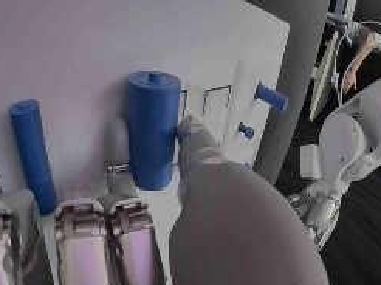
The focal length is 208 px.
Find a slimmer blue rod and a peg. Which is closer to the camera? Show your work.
Slimmer blue rod: pixel (33, 154), depth: about 8.5 cm
Peg: pixel (152, 129), depth: about 12.0 cm
Depths: 8.5 < 12.0
Answer: slimmer blue rod
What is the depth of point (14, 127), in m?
0.077
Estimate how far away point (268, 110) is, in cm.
34.8
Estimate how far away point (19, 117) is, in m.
0.075
